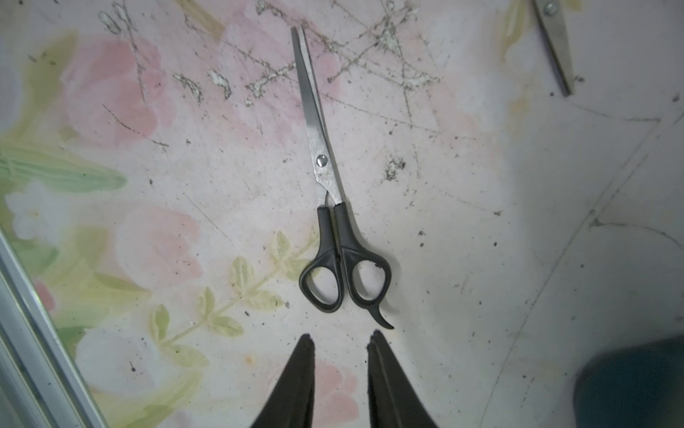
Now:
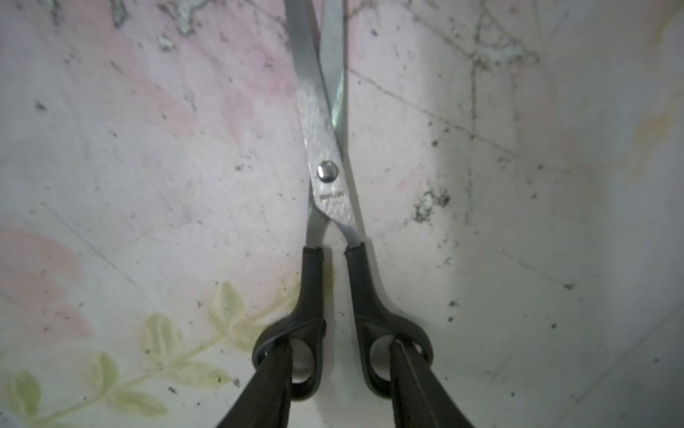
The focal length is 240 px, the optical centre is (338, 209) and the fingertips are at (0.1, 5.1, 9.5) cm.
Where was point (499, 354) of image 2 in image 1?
[462, 269]
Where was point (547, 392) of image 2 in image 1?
[505, 299]
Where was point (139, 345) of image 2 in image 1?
[228, 280]
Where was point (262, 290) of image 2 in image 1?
[301, 234]
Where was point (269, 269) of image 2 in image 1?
[304, 220]
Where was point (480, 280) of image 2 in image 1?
[435, 214]
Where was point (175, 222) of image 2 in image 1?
[251, 196]
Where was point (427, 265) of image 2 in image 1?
[399, 208]
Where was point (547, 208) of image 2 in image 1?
[467, 162]
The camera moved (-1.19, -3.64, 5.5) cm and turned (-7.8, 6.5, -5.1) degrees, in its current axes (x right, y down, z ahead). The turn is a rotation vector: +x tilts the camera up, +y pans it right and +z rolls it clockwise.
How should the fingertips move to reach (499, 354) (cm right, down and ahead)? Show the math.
Match in image 1: (462, 269)
Lens distortion: small
With the camera's turn undone = (462, 269) rotated by (7.8, -6.5, 5.1) degrees = (423, 242)
Parallax in y = 242 - 354 = -112 px
Pixels from centre = 242 - 209 = 33 px
Depth = (focal length · move down - pixels from centre · move ahead) / parallax = (240 · (-3.64) - 33 · 5.5) / (-112) = (-873.6 - 181.5) / (-112) = -1055.1 / (-112) = 9.4 cm
Right of the camera ≈ 6.4 cm
Down from the camera ≈ 5.4 cm
From the fingertips = (right, down, depth) - fingertips = (6.4, 5.4, 9.4) - (0.1, 5.1, 9.5) = (6.3, 0.3, -0.1) cm
Between the fingers? no
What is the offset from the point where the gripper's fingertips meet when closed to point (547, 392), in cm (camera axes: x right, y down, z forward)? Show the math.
Match in image 1: (505, 299)
Lens distortion: small
With the camera's turn undone = (505, 299) rotated by (7.8, -6.5, 5.1) degrees = (455, 271)
Parallax in y = 271 - 392 = -121 px
Pixels from centre = 271 - 209 = 62 px
Depth = (focal length · move down - pixels from centre · move ahead) / parallax = (240 · (-3.64) - 62 · 5.5) / (-121) = (-873.6 - 341) / (-121) = -1214.6 / (-121) = 10.0 cm
Right of the camera ≈ 8.7 cm
Down from the camera ≈ 7.1 cm
From the fingertips = (right, down, depth) - fingertips = (8.7, 7.1, 10.0) - (0.1, 5.1, 9.5) = (8.6, 2.0, 0.5) cm
Between the fingers? no
